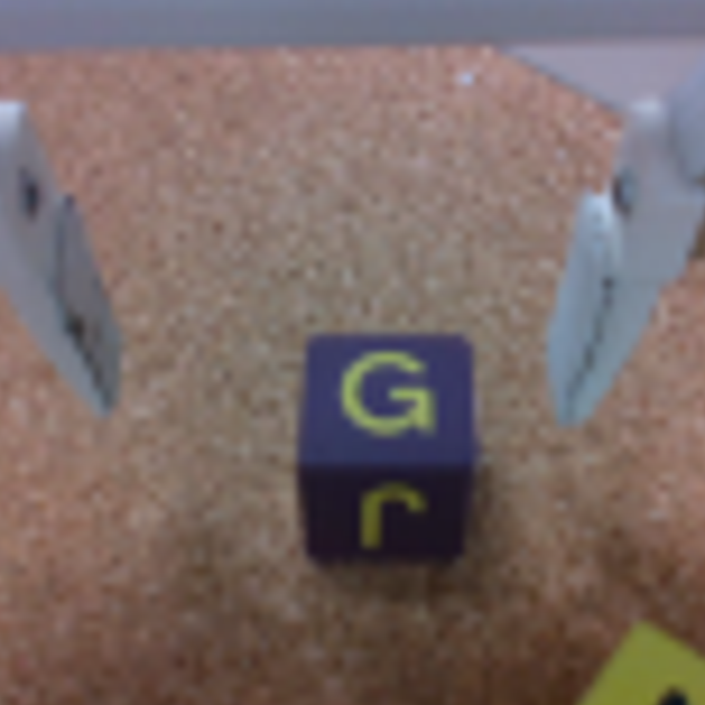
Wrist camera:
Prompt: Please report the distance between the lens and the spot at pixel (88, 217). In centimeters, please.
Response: I'd say 28.2 cm.

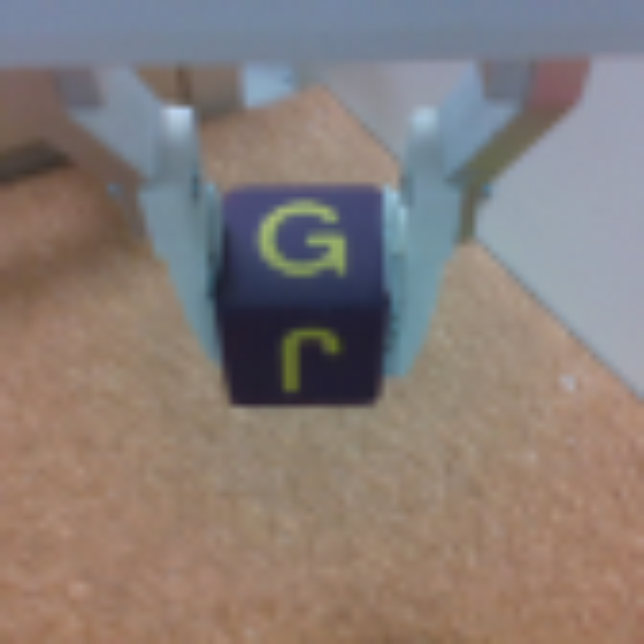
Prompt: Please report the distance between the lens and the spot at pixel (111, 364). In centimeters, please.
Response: I'd say 37.7 cm.

